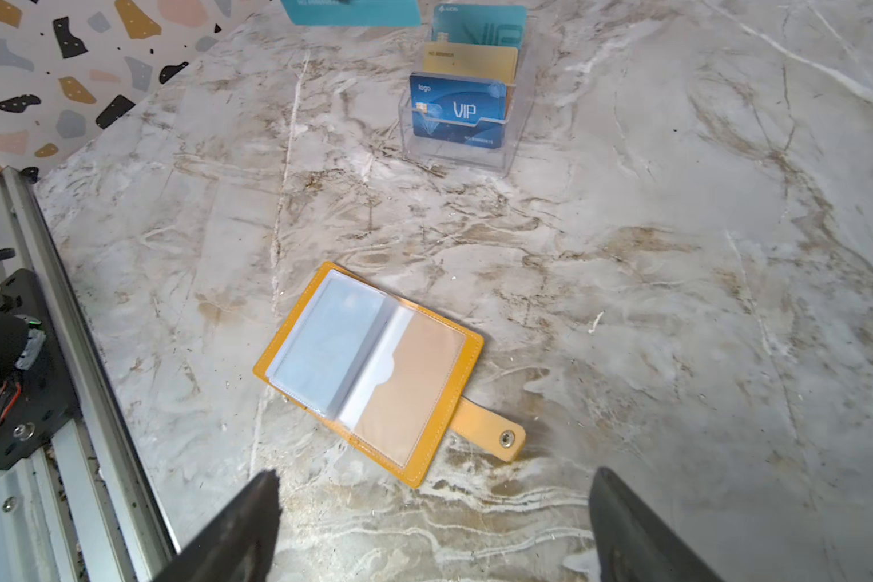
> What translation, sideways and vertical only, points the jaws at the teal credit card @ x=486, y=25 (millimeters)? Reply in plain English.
Jog 51mm to the right and 116mm up.
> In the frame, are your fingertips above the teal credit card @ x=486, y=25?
No.
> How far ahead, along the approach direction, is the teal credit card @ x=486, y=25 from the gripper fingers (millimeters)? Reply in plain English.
About 337mm.
